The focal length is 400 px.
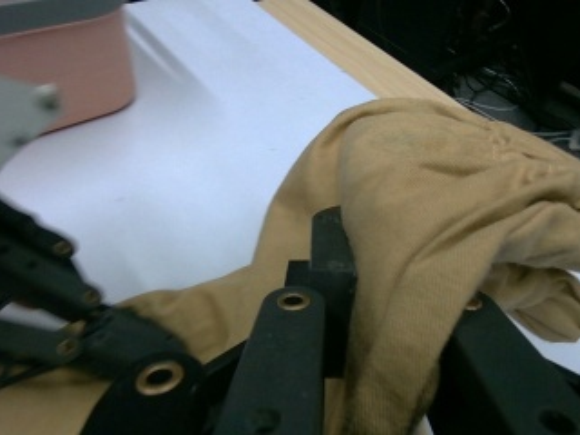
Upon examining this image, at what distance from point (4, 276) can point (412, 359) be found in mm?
151

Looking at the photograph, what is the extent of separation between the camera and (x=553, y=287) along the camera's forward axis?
0.10 m

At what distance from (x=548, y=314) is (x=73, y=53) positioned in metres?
0.29

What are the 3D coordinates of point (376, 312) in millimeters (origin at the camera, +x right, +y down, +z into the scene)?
(17, 18, 75)

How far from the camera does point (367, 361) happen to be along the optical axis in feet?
0.23

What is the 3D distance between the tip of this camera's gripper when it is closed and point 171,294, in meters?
0.12

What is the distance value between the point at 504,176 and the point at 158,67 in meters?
0.33

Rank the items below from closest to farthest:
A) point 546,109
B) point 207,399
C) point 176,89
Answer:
point 207,399 → point 176,89 → point 546,109

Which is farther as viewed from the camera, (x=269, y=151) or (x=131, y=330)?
(x=269, y=151)

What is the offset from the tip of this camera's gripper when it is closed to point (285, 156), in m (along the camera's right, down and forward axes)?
(-0.021, -0.051, 0.178)

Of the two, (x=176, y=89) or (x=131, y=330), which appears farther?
(x=176, y=89)

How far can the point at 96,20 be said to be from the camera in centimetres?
25.5

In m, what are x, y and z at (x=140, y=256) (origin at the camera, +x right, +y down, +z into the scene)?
(-0.083, 0.022, 0.229)

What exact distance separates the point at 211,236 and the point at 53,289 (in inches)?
3.73

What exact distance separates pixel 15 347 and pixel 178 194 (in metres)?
0.13

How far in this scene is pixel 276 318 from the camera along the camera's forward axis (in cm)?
6.9

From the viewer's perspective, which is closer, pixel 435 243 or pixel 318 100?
pixel 435 243

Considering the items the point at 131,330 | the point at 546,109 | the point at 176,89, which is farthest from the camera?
the point at 546,109

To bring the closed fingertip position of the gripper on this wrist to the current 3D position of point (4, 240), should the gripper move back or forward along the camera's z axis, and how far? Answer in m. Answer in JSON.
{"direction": "forward", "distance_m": 0.043}

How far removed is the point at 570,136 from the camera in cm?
135.7

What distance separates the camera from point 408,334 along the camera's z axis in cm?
6.7

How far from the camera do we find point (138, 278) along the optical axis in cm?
22.0

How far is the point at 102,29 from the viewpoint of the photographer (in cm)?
26.2

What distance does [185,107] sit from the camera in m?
0.32

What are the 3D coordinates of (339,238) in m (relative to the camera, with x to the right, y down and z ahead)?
(0.012, 0.005, 0.095)

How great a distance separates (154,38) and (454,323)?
394 millimetres

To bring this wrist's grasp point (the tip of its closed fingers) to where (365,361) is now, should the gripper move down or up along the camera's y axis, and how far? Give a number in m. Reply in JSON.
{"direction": "down", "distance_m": 0.020}
